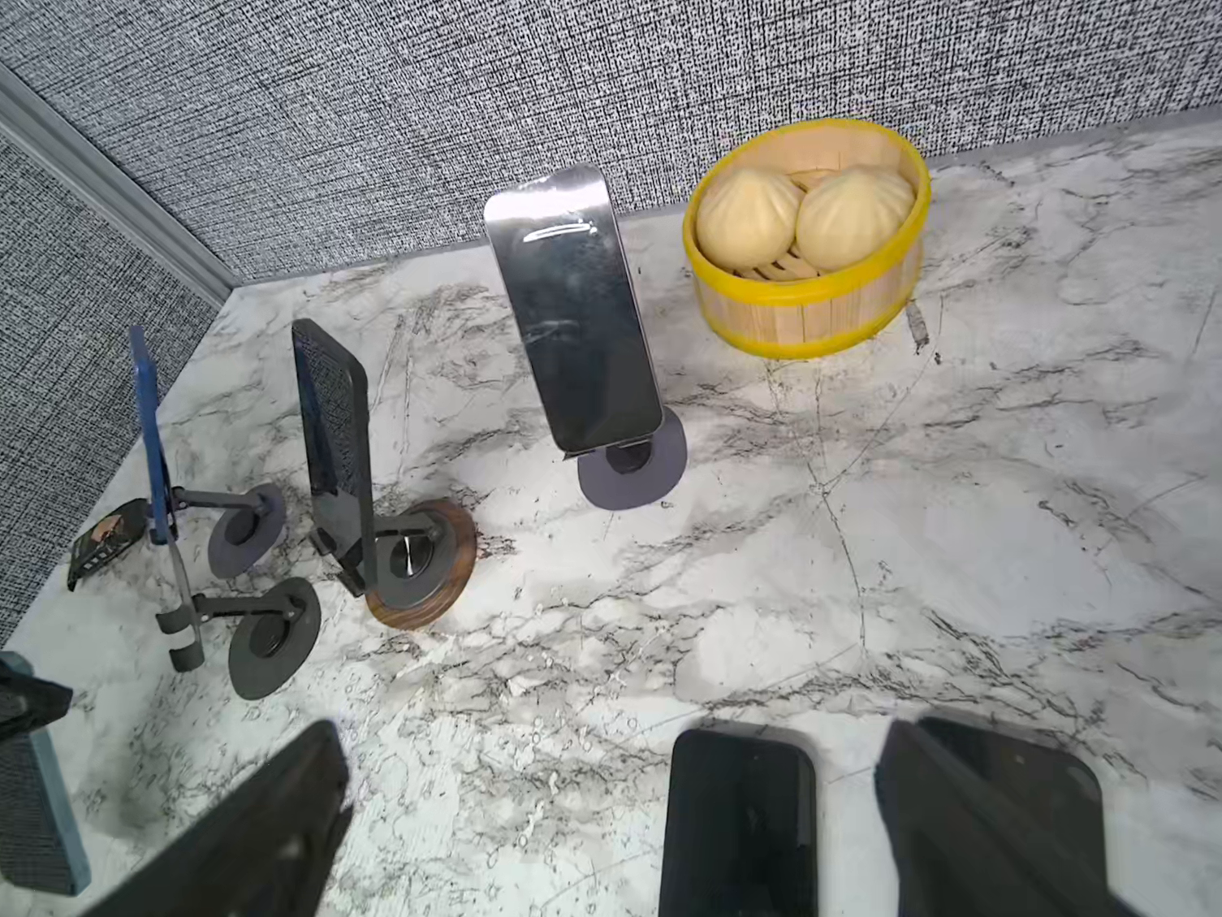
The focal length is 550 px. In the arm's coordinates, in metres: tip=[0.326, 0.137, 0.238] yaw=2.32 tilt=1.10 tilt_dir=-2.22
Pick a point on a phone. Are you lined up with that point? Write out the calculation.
Phone: pixel (553, 233)
Where the gripper would land if lowered vertically: (764, 824)
Gap right in the picture: about -0.063 m
Gap up in the picture: about 0.251 m
Picture right, in the arm's axes = (cos(yaw), sin(yaw)) = (cos(2.32), sin(2.32)) = (-0.681, 0.732)
Picture up, in the arm's axes = (-sin(yaw), cos(yaw)) = (-0.732, -0.681)
Move = gap right * picture right + gap up * picture up = -0.063 * (-0.681, 0.732) + 0.251 * (-0.732, -0.681) = (-0.141, -0.217) m
Target = tip + move = (0.326, 0.137) + (-0.141, -0.217) = (0.185, -0.080) m
Distance to move = sqrt((-0.141)^2 + (-0.217)^2) = 0.259 m
Lined up (within 0.02 m)? 0.259 >= 0.02, so no
